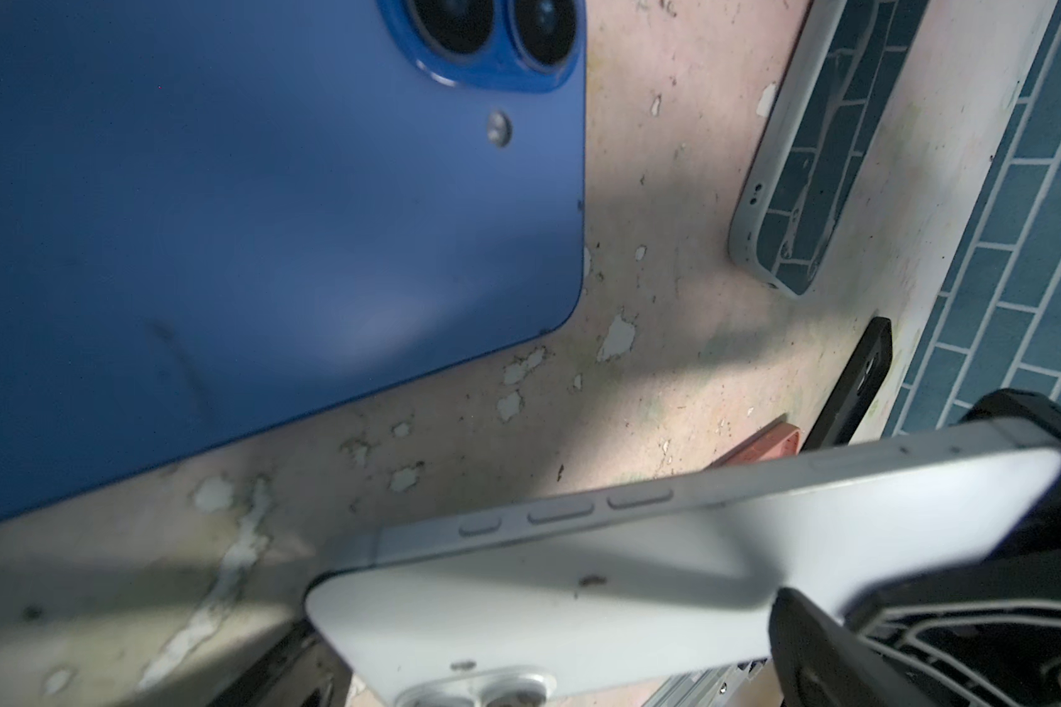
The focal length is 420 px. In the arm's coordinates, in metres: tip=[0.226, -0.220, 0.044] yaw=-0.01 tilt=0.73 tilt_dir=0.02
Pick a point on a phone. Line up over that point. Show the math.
Phone: at (528, 603)
Spot straight below the gripper: (556, 610)
Gap right in the image ≈ -0.007 m
Gap up in the image ≈ 0.007 m
Image right, in the arm's axes = (cos(yaw), sin(yaw)) = (cos(-0.01), sin(-0.01)) = (1.000, -0.010)
Image up, in the arm's axes = (-sin(yaw), cos(yaw)) = (0.010, 1.000)
Move = gap right × image right + gap up × image up = -0.007 × (1.000, -0.010) + 0.007 × (0.010, 1.000) = (-0.007, 0.007) m
New position = tip + move = (0.226, -0.220) + (-0.007, 0.007) = (0.219, -0.213) m
Length of the move = √((-0.007)² + 0.007²) = 0.010 m
Lined up already (within 0.02 m)? 0.010 < 0.02, so yes
